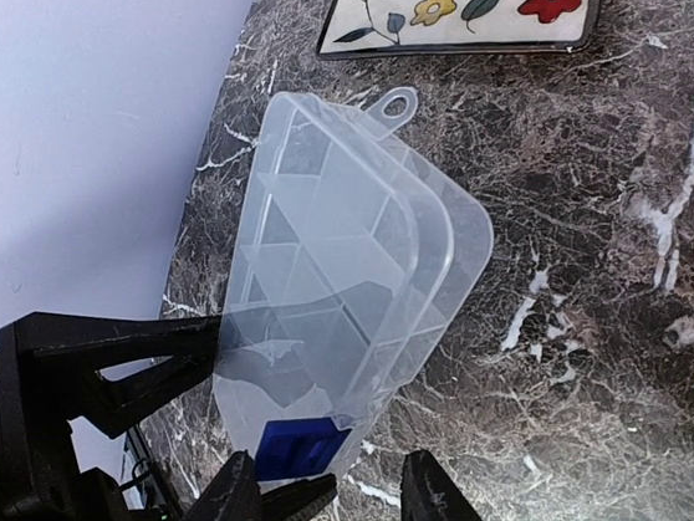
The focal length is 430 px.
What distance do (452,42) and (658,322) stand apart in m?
0.167

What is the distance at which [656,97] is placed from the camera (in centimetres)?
13.7

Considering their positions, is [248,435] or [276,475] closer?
[276,475]

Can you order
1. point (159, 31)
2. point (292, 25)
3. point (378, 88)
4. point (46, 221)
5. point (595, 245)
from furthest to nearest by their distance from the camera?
point (159, 31) → point (46, 221) → point (292, 25) → point (378, 88) → point (595, 245)

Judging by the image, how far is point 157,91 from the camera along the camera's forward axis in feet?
1.539

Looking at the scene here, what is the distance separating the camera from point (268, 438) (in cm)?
8.5

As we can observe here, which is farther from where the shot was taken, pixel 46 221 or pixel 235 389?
pixel 46 221

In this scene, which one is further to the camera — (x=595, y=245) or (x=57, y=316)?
(x=595, y=245)

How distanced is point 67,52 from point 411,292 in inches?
20.76

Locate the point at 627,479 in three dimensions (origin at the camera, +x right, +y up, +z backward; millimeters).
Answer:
(108, -83, -124)

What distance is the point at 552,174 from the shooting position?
0.561 ft

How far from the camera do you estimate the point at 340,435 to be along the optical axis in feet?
0.292

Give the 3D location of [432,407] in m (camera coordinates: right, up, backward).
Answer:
(0.042, -0.071, -0.197)

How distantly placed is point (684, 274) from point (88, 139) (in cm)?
55.0

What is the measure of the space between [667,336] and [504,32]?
0.154 m

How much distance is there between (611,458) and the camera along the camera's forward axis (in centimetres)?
13.1

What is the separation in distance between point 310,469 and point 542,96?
0.603ft

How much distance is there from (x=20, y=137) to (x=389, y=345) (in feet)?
1.679

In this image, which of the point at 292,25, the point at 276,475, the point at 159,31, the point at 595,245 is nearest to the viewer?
the point at 276,475

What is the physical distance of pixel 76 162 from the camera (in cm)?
42.7

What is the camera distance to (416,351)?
0.082m

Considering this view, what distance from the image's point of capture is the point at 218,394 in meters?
0.152

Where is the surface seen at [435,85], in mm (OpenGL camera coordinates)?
(52, 101, -229)
